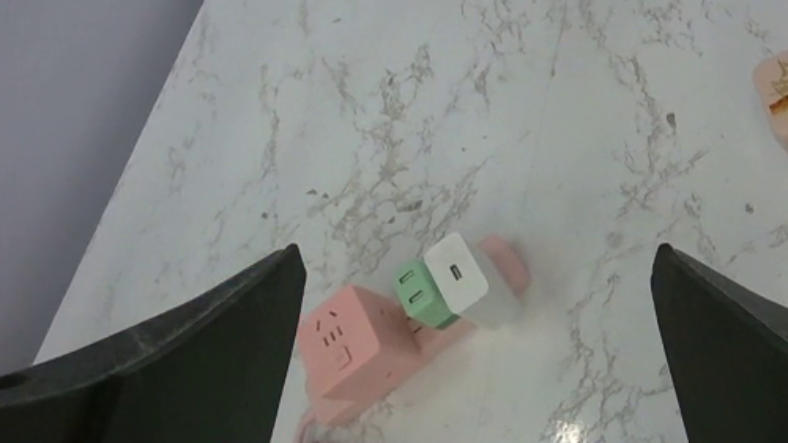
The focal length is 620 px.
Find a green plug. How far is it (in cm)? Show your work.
Location: (418, 294)
Edges: (401, 265), (439, 329)
Size in pixels = √((439 - 401)² + (329 - 265)²) = 74 px
True size ≈ 5.4 cm
Distance = focal length · true size / size in pixels = 620 · 5.4 / 74 = 45.2 cm
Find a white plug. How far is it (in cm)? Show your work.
Location: (472, 284)
Edges: (441, 241), (498, 327)
Size in pixels = √((498 - 441)² + (327 - 241)²) = 103 px
True size ≈ 7.4 cm
Distance = focal length · true size / size in pixels = 620 · 7.4 / 103 = 44.5 cm
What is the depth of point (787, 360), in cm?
8.3
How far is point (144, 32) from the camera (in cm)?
88.0
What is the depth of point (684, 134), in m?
0.475
